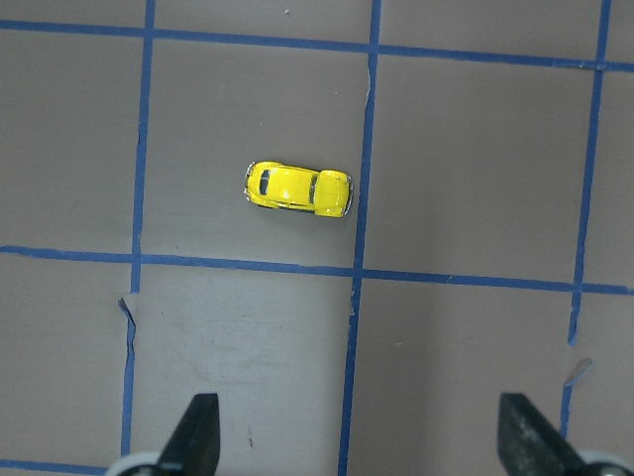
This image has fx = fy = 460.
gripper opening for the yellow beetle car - 44 mm
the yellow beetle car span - 116 mm
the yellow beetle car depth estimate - 475 mm
